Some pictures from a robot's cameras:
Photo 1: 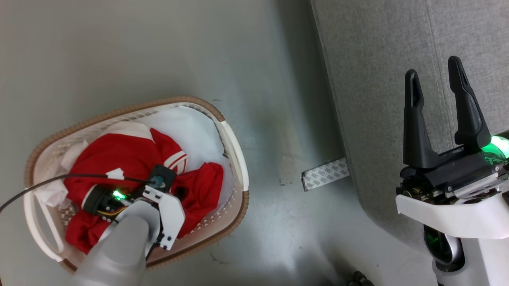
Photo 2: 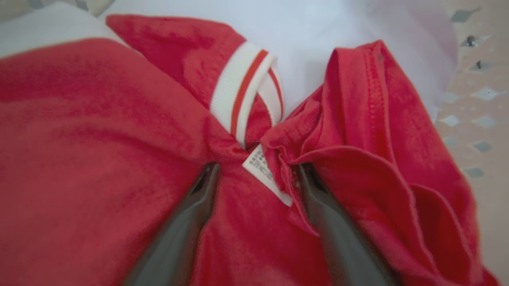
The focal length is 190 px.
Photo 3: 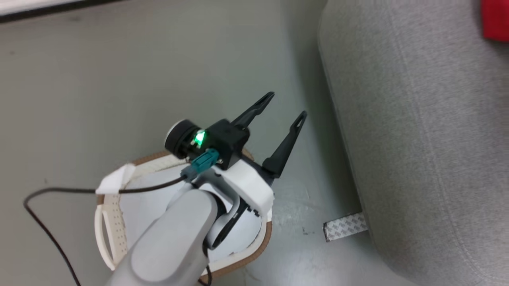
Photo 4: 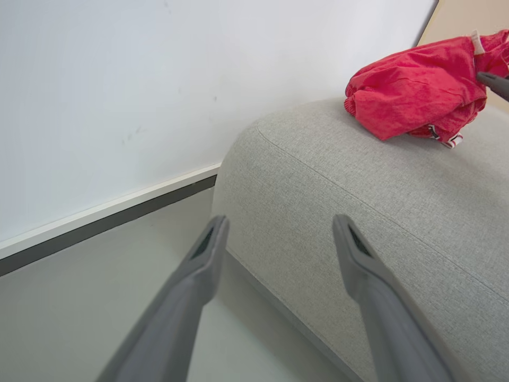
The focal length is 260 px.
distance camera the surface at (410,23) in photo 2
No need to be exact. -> Close to 21 cm.
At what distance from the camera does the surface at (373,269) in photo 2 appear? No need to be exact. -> About 6 cm from the camera.
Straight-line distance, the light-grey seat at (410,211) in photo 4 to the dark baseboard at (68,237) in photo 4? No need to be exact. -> Close to 60 cm.
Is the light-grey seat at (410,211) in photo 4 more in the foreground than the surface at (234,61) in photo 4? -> yes
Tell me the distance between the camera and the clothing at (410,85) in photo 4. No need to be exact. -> I'd estimate 34 cm.
